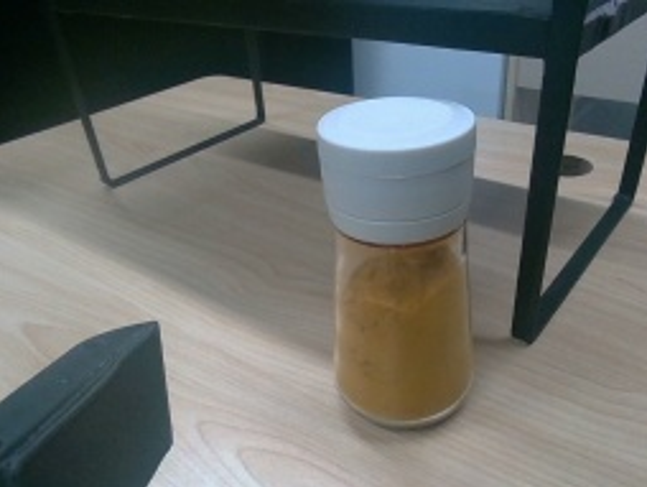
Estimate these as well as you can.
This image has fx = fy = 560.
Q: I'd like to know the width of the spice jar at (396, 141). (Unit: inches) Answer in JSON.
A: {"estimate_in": 2.2}
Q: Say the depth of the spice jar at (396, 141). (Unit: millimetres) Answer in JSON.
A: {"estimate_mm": 202}
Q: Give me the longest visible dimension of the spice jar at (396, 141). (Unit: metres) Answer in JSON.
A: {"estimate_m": 0.152}
